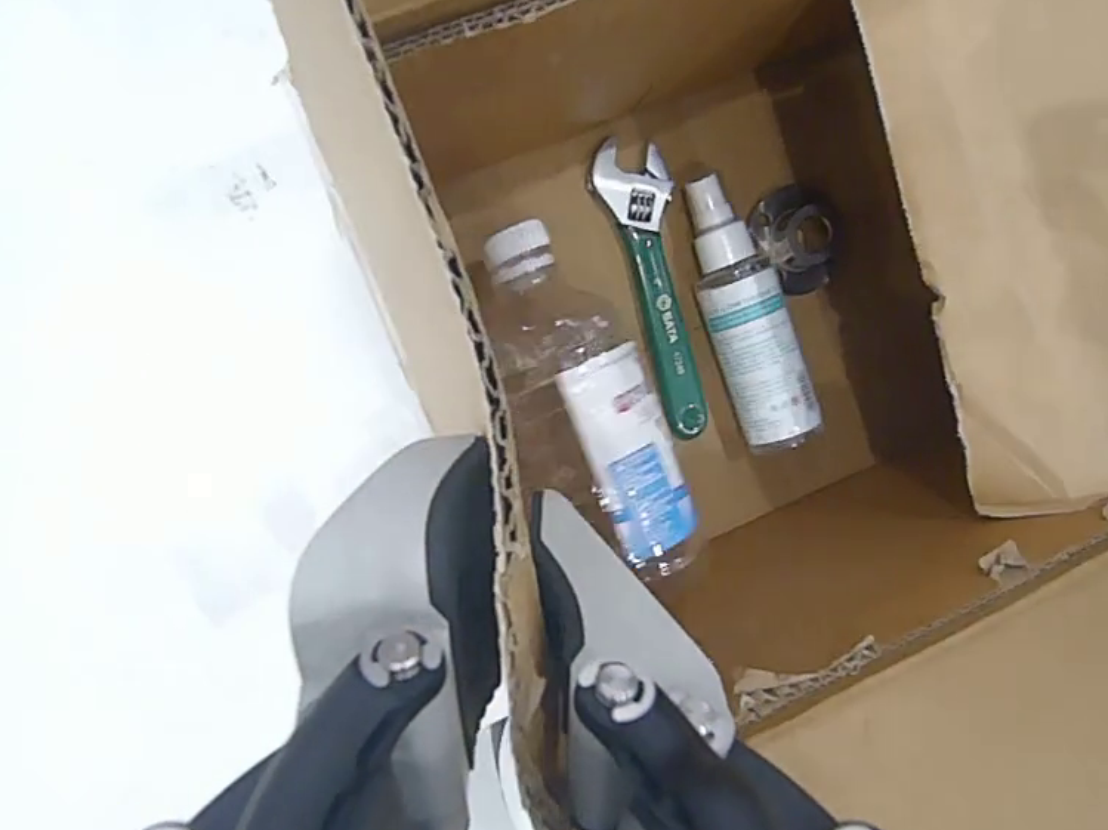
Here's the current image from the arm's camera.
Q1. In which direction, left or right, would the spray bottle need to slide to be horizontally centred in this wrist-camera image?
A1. Left.

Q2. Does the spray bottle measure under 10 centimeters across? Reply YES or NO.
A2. YES.

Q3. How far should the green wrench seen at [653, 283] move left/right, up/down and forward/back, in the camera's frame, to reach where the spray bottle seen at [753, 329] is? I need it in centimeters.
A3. Right by 4.6 centimeters, down by 2.3 centimeters, back by 0.4 centimeters.

